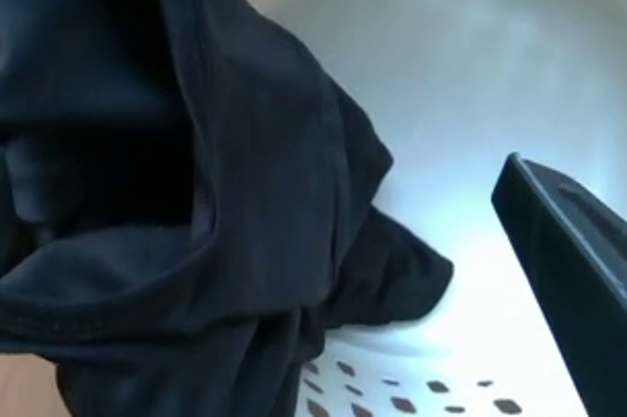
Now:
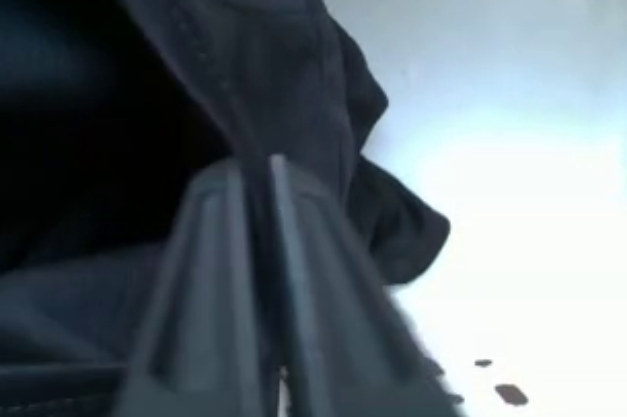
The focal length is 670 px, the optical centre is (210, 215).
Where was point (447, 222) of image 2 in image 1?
[451, 266]
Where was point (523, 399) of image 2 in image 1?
[517, 409]
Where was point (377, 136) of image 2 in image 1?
[388, 190]
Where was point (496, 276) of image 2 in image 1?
[498, 313]
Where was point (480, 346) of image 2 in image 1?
[483, 372]
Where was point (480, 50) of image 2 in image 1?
[473, 118]
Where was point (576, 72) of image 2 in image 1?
[558, 136]
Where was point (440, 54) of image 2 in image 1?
[439, 122]
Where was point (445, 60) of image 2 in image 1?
[443, 127]
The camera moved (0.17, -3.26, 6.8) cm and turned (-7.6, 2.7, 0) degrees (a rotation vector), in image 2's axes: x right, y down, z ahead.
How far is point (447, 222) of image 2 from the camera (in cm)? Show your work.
Same point in image 1: (451, 266)
Lens distortion: small
With the camera's turn undone = (451, 266) rotated by (7.6, -2.7, 0) degrees = (416, 177)
Disparity in y = 177 - 222 = -45 px
Pixels from centre = 177 - 215 = -38 px
Depth = (focal length × move down - pixels from centre × move ahead) / disparity = (670 × (-3.26) - (-38) × 6.8) / (-45) = (-2184.2 - (-258.4)) / (-45) = -1925.8 / (-45) = 42.8 cm
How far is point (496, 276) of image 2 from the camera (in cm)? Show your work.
Same point in image 1: (498, 313)
Lens distortion: small
With the camera's turn undone = (498, 313) rotated by (7.6, -2.7, 0) degrees = (459, 222)
Disparity in y = 222 - 276 = -54 px
Pixels from centre = 222 - 215 = 7 px
Depth = (focal length × move down - pixels from centre × move ahead) / disparity = (670 × (-3.26) - 7 × 6.8) / (-54) = (-2184.2 - 47.6) / (-54) = -2231.8 / (-54) = 41.3 cm
